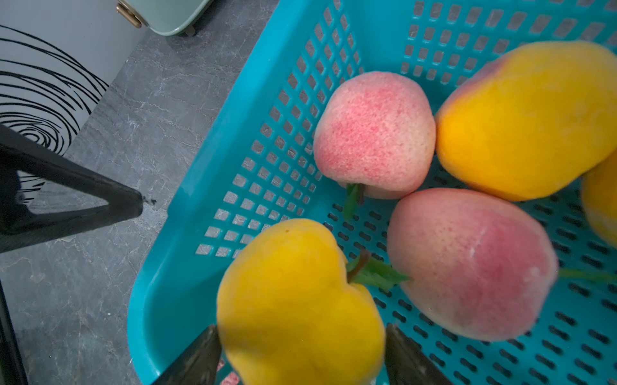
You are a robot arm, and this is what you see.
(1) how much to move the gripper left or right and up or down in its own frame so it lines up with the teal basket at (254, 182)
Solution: left by 0.031 meters; up by 0.032 meters
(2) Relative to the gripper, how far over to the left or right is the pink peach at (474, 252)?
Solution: right by 0.073 meters
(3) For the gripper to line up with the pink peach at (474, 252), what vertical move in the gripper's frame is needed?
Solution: up by 0.025 meters
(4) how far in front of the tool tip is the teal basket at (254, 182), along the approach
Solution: 0.061 meters
